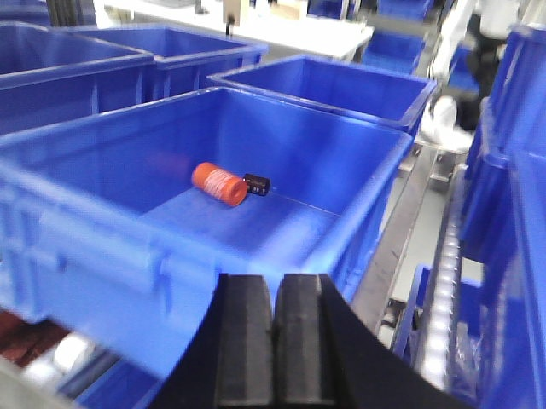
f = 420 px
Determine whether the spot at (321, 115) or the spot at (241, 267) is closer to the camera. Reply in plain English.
Measured from the camera, the closer of the spot at (321, 115) and the spot at (241, 267) is the spot at (241, 267).
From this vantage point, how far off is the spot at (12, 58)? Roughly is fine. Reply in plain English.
The spot at (12, 58) is at a depth of 0.82 m.
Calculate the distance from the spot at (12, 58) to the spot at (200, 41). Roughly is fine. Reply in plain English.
Going straight from the spot at (12, 58) to the spot at (200, 41) covers 0.41 m.
